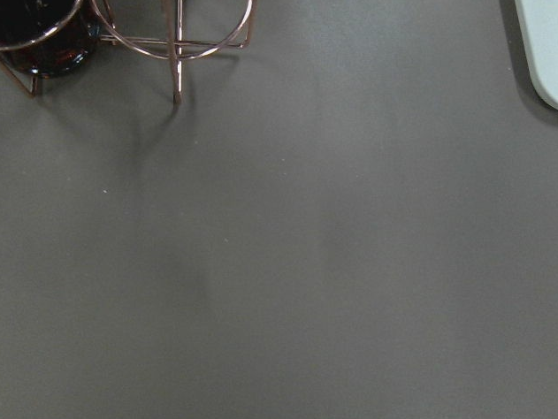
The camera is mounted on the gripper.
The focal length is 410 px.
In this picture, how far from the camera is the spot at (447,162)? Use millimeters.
Depth: 304 millimeters.
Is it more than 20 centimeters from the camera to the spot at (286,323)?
Yep.
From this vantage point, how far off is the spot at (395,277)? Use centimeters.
Maybe 28.2 centimeters.
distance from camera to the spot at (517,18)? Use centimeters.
About 34.1 centimeters.
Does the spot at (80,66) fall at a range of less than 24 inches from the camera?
Yep.
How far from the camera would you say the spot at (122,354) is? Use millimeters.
Looks like 243 millimeters.
